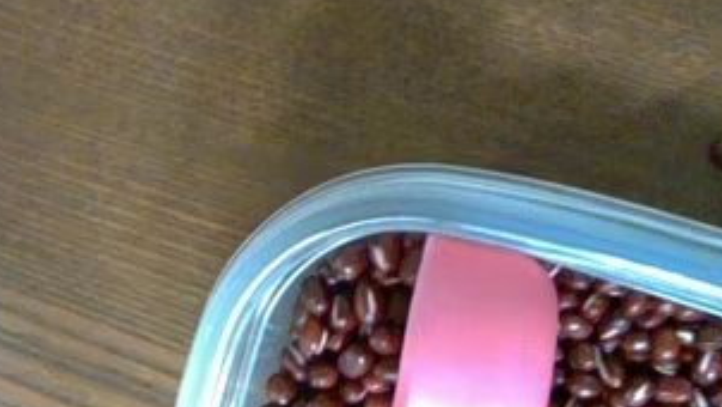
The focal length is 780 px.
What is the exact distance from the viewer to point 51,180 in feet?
0.710

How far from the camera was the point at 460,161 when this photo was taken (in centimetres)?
19.7

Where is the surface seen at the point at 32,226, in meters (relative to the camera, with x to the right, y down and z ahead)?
(-0.091, 0.007, 0.219)

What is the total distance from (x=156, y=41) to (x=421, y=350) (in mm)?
116

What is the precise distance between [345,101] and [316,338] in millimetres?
69

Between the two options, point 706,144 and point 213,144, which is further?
point 213,144

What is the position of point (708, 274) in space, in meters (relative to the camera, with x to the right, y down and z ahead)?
(0.057, 0.011, 0.123)

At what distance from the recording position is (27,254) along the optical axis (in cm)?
22.1

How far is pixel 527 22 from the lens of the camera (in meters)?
0.190

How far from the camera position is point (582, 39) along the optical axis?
0.617 ft

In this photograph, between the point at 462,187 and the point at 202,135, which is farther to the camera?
the point at 202,135

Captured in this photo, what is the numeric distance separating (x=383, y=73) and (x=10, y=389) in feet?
0.467

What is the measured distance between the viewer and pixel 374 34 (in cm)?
19.6

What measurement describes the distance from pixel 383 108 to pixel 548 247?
0.268ft

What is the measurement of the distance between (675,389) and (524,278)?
0.137ft

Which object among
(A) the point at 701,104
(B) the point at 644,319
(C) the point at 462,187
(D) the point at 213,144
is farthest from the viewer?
(D) the point at 213,144

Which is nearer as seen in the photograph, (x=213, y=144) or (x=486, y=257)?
(x=486, y=257)

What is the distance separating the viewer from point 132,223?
0.703ft

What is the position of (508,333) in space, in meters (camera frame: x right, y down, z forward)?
(0.027, 0.024, 0.138)

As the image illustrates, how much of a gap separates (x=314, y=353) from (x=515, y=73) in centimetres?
8.6

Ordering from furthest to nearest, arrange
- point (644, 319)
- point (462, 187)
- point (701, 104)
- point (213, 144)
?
point (213, 144) > point (701, 104) > point (644, 319) > point (462, 187)

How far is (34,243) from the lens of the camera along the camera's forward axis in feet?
0.722

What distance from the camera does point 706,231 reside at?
12.5 cm
